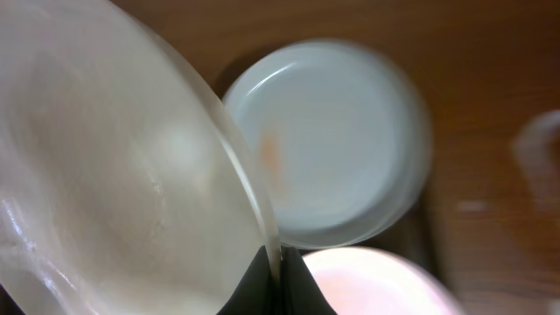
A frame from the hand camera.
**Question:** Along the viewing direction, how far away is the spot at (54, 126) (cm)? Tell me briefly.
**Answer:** The depth of the spot at (54, 126) is 14.2cm.

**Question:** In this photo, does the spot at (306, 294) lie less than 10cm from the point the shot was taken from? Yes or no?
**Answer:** Yes.

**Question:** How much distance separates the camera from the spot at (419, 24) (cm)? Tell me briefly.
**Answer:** The distance between the lens and the spot at (419, 24) is 32.6cm.

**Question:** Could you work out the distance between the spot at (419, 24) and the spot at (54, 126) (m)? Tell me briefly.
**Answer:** Going straight from the spot at (419, 24) to the spot at (54, 126) covers 0.360m.

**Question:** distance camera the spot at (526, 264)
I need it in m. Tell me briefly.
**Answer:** The depth of the spot at (526, 264) is 0.255m.

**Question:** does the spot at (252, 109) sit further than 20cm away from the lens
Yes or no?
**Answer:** Yes.

